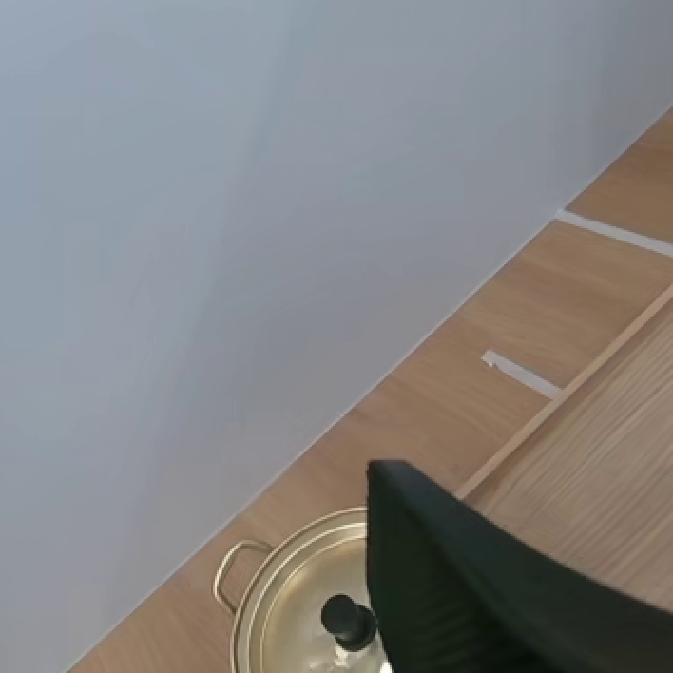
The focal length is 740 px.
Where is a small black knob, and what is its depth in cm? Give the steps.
Position in the image: (348, 620)
Endpoints: (327, 600), (370, 643)
Size in the image = √((370 - 327)² + (643 - 600)²) = 61 px
Physical size ≈ 3.5 cm
Depth = focal length × physical size / size in the image = 740 × 3.5 / 61 = 42.5 cm
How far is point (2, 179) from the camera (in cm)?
43.4
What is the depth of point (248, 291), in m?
0.56
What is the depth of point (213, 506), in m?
0.63
